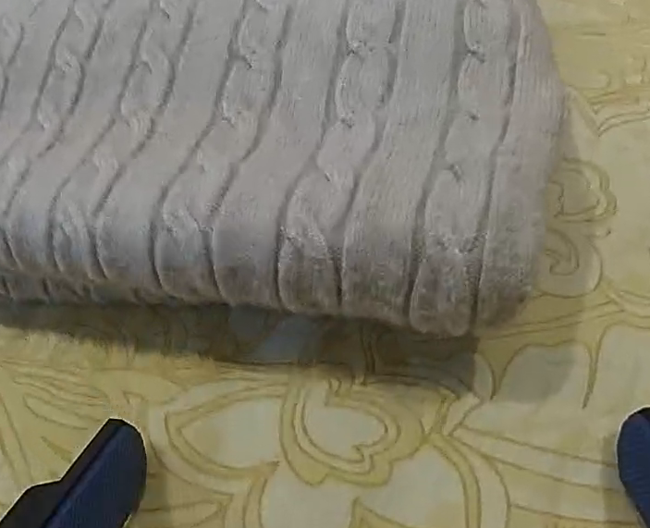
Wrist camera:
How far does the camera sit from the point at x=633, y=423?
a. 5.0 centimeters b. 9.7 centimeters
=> b.
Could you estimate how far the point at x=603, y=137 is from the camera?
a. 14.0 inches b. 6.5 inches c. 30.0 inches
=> b.
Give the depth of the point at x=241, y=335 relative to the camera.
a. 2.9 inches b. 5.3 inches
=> b.
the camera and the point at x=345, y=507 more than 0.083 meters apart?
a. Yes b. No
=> a.
